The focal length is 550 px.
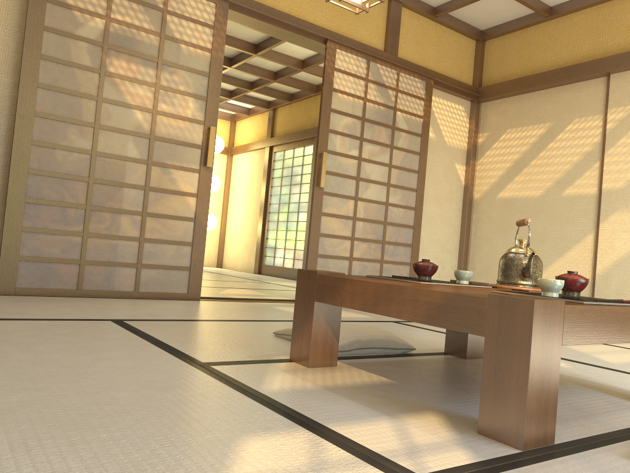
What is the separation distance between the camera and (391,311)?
5.41 feet

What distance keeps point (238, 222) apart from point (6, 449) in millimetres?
9341

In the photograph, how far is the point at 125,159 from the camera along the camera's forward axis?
3716 mm

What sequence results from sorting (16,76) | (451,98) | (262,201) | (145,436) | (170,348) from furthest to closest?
(262,201)
(451,98)
(16,76)
(170,348)
(145,436)

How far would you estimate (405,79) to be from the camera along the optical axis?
5.22 metres

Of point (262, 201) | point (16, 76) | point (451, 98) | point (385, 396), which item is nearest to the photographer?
point (385, 396)

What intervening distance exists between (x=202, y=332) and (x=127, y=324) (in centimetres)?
36

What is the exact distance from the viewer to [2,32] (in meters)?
3.37

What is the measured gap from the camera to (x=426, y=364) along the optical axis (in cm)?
225

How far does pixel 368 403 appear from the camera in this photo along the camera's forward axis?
1.56 metres

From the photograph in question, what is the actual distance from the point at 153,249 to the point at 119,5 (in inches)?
65.7

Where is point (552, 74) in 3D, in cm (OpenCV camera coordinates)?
(225, -153, 516)

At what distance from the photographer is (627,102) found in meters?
4.65

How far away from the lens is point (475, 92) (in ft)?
19.2

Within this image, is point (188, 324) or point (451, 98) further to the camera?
point (451, 98)

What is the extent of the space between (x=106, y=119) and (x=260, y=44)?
3.72 meters

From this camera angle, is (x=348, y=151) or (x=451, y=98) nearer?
(x=348, y=151)

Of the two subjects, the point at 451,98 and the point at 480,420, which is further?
the point at 451,98

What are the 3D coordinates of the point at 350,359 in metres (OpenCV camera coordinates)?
(0.14, 0.50, 2.20)

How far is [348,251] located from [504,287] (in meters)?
2.72

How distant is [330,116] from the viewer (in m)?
4.72

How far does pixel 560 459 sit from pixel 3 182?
11.2ft

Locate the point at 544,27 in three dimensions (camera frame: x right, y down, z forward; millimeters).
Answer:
(2254, -2054, 5366)
